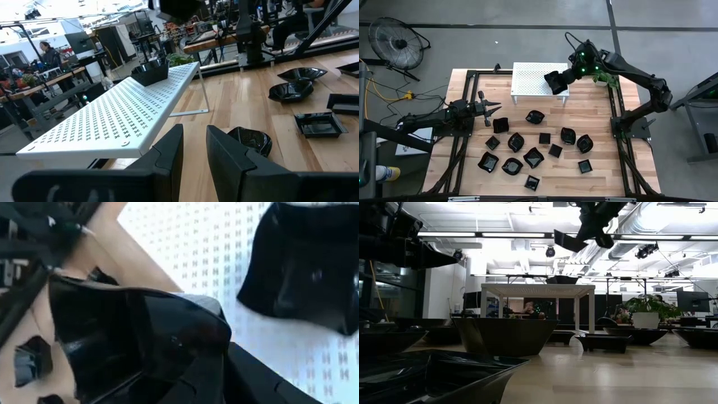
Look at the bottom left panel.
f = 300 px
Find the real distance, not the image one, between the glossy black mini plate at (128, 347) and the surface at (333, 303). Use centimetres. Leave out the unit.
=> 14.4
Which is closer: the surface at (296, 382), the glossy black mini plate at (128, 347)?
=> glossy black mini plate at (128, 347)
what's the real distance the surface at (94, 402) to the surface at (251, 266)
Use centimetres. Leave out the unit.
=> 15.3
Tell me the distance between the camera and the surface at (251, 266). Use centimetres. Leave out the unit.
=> 22.9
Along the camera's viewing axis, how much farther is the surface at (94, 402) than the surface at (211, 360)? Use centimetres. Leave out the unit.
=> 4.8
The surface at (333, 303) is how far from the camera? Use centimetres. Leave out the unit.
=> 19.3
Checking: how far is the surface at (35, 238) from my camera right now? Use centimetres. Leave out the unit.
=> 40.2
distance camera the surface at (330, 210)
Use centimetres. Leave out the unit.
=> 19.7
